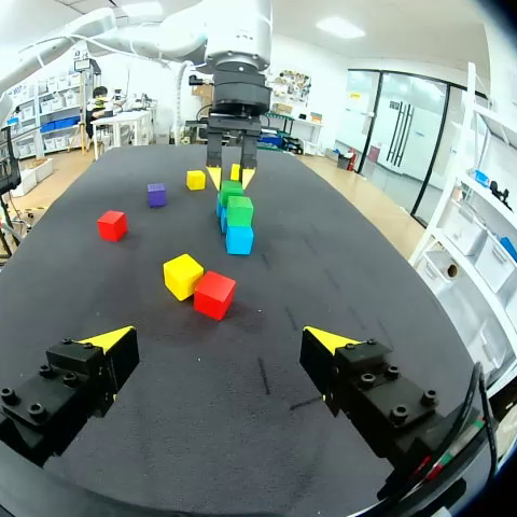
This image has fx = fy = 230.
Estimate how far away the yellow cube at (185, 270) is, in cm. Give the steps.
Actual span ≈ 3.8 cm
Edge pixels: (169, 288), (195, 261)
Span in the image = √((195 − 169)² + (288 − 261)²) = 37 px
Depth = focal length × actual span ÷ span in the image = 230 × 3.8 ÷ 37 = 23.6 cm
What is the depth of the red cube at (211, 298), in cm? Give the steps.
Actual span ≈ 3.9 cm
Edge pixels: (205, 313), (221, 276)
Span in the image = √((221 − 205)² + (313 − 276)²) = 40 px
Depth = focal length × actual span ÷ span in the image = 230 × 3.9 ÷ 40 = 22.4 cm
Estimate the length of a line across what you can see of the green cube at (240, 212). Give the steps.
Actual span ≈ 4.0 cm
Edge pixels: (240, 196), (240, 226)
Span in the image = 226 − 196 = 30 px
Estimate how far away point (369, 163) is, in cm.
361.9
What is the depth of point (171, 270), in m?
0.22
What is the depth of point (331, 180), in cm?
310.1
